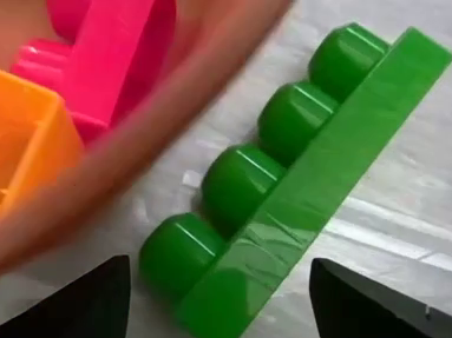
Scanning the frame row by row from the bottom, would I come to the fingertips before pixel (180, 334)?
No.

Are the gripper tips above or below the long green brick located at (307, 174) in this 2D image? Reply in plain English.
In the 2D image, the gripper tips are below the long green brick located at (307, 174).

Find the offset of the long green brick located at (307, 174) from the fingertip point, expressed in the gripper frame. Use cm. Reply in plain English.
2.8 cm to the right, 2.3 cm up and 2.6 cm forward to reach the long green brick located at (307, 174).

